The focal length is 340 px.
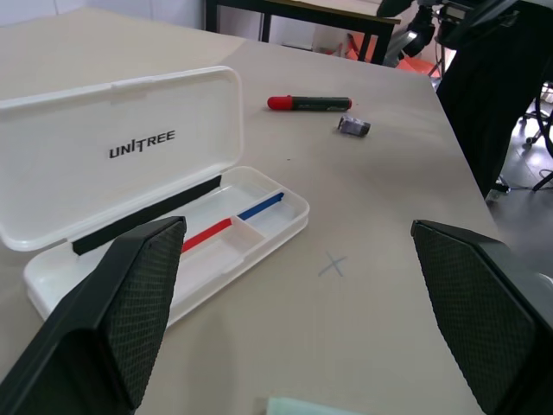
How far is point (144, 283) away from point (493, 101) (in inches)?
40.35

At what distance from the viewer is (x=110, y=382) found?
2.45 inches

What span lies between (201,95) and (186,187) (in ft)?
0.246

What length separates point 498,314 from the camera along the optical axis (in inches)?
2.49

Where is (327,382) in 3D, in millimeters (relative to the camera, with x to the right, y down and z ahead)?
(29, 95, 185)

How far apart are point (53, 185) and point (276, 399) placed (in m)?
0.182

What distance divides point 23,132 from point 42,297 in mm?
94

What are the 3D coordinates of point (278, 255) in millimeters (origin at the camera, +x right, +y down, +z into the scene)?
(3, 35, 254)

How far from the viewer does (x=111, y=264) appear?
69 millimetres

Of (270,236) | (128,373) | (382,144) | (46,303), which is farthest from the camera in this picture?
(382,144)

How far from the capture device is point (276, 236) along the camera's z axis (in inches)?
9.72

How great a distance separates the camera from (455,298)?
0.078m

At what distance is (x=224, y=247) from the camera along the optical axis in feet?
0.828

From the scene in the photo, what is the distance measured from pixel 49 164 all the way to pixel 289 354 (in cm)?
18.2

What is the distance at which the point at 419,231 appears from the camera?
103 mm

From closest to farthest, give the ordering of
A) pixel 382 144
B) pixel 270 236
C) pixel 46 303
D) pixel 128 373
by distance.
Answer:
1. pixel 128 373
2. pixel 46 303
3. pixel 270 236
4. pixel 382 144

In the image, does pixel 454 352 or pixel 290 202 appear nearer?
pixel 454 352

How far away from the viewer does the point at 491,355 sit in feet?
0.214

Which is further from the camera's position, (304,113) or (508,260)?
(304,113)

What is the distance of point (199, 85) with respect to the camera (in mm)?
258

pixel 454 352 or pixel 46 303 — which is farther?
pixel 46 303

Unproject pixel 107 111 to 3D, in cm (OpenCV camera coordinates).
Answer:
(-10.6, -6.2, 21.5)
